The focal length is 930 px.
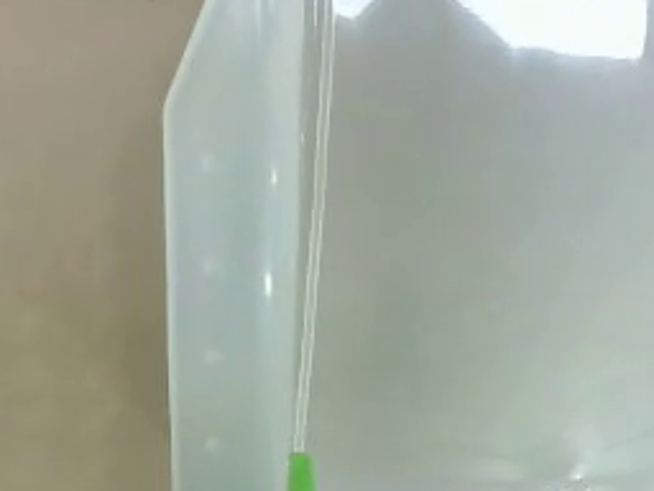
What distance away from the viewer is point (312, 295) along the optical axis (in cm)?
19.7

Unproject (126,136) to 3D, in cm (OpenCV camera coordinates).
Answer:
(-3.9, -2.2, 17.8)

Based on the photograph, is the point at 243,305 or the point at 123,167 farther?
the point at 123,167

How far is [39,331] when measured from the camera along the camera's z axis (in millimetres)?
195

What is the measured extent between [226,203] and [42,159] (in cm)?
10.1

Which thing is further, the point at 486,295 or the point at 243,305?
the point at 486,295

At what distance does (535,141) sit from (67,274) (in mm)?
101

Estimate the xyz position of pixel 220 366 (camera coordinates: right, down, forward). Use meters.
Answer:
(-0.011, 0.013, 0.096)

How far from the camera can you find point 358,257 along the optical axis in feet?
0.636

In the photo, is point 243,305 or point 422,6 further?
point 422,6

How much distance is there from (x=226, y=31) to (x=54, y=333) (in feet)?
0.405

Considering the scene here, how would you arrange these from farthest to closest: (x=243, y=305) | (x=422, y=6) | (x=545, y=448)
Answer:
(x=545, y=448) → (x=422, y=6) → (x=243, y=305)

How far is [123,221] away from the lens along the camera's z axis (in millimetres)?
185

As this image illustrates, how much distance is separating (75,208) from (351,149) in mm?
57

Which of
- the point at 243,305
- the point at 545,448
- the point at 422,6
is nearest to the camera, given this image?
the point at 243,305

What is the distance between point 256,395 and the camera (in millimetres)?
98

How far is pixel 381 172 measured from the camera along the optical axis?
7.34 inches

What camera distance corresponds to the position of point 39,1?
6.64 inches

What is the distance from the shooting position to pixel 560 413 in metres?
0.211

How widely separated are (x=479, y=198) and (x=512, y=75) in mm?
26

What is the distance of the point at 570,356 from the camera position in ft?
0.672

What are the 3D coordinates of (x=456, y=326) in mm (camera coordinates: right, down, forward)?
(28, 17, 201)

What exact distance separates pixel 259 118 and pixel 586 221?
0.119m
